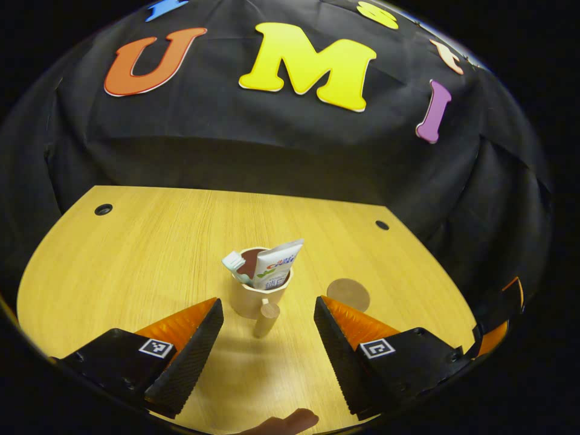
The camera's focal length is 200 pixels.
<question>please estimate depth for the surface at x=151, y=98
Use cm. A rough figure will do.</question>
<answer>About 38 cm.</answer>
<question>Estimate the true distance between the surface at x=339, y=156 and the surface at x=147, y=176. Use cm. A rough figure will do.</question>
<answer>Close to 63 cm.</answer>
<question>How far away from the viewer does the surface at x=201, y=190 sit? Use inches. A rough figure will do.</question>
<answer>Close to 21 in.</answer>
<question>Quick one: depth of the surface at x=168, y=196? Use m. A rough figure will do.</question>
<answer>0.48 m.</answer>
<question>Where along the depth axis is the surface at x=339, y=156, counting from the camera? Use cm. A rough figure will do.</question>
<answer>The depth is 61 cm.</answer>
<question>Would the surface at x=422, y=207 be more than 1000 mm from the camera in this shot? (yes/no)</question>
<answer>no</answer>
